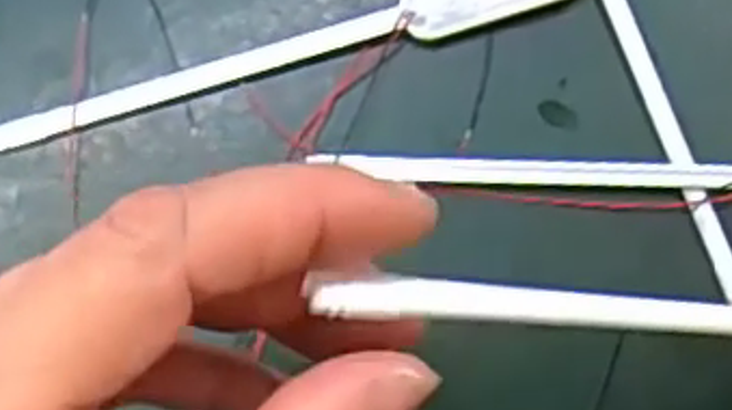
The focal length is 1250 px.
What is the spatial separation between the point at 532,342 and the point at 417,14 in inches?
3.18

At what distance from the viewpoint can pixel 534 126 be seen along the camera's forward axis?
0.30 m

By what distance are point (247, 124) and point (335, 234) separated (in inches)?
4.59

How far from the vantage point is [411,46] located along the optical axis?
0.30 metres

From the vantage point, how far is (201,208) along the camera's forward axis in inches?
6.77

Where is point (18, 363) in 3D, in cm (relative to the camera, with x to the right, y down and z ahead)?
(-4.5, 2.1, 16.2)

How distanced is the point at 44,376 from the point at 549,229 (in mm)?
160

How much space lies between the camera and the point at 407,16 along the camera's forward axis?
0.967ft

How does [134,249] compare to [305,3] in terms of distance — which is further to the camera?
[305,3]

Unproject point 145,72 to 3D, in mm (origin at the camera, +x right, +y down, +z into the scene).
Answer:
(-52, -31, 298)

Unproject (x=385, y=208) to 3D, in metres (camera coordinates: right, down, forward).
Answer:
(0.003, 0.000, 0.187)

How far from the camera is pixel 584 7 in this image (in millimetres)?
300

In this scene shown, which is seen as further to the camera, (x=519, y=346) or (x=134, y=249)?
(x=519, y=346)

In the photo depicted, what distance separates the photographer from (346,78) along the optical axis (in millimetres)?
296

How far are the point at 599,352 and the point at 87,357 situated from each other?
0.15 meters

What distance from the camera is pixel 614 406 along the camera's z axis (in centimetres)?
28.4

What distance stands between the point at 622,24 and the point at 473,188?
0.05 metres

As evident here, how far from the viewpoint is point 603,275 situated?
0.973 ft

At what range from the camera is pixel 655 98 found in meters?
0.30

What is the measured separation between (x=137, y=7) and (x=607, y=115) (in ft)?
0.38

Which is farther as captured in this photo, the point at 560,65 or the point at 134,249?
the point at 560,65
